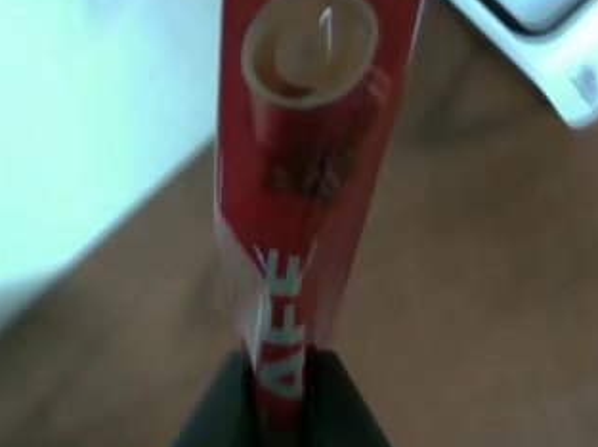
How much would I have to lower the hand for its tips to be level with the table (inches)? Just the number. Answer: 10.3
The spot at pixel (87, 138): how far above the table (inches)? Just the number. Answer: 3.2
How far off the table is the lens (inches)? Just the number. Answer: 13.6
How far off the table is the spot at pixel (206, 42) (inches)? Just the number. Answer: 2.7
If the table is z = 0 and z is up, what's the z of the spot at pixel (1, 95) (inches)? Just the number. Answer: 5.9
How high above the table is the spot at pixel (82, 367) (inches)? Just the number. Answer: 0.0
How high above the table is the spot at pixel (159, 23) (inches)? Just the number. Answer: 4.3
